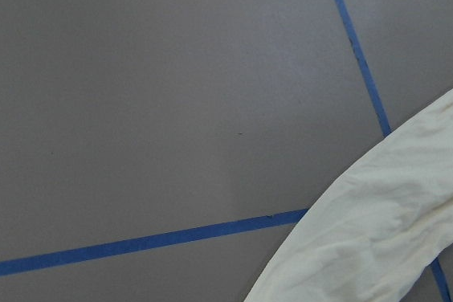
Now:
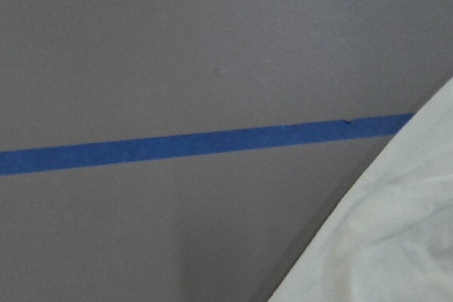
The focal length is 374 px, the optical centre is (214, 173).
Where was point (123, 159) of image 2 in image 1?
[137, 250]
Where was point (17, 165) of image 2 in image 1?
[77, 258]
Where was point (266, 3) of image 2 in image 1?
[216, 151]
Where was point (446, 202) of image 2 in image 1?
[332, 261]
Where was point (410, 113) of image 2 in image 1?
[307, 208]
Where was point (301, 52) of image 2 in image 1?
[238, 178]
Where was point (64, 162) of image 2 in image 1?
[104, 254]
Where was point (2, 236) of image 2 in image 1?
[70, 300]
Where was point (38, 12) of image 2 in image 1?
[86, 169]
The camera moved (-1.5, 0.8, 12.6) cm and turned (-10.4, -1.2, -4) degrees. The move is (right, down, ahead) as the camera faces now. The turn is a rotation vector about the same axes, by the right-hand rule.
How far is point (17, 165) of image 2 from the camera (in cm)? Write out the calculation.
Same point in image 1: (77, 258)
Lens distortion: small
With the camera's turn undone = (77, 258) rotated by (10.4, 1.2, 4) degrees = (86, 179)
Shift in x = 86 - 17 = 69 px
Pixels from centre = 86 - 214 = -128 px
Depth = (focal length * move right - pixels from centre * move ahead) / shift = (374 * (-1.5) - (-128) * 12.6) / 69 = (-561 - (-1612.8)) / 69 = 1051.8 / 69 = 15.2 cm
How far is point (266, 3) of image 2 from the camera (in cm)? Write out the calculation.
Same point in image 1: (216, 151)
Lens distortion: small
With the camera's turn undone = (216, 151) rotated by (10.4, 1.2, 4) degrees = (228, 82)
Shift in y = 82 - 3 = 79 px
Pixels from centre = 82 - 173 = -91 px
Depth = (focal length * move down - pixels from centre * move ahead) / shift = (374 * 0.8 - (-91) * 12.6) / 79 = (299.2 - (-1146.6)) / 79 = 1445.8 / 79 = 18.3 cm
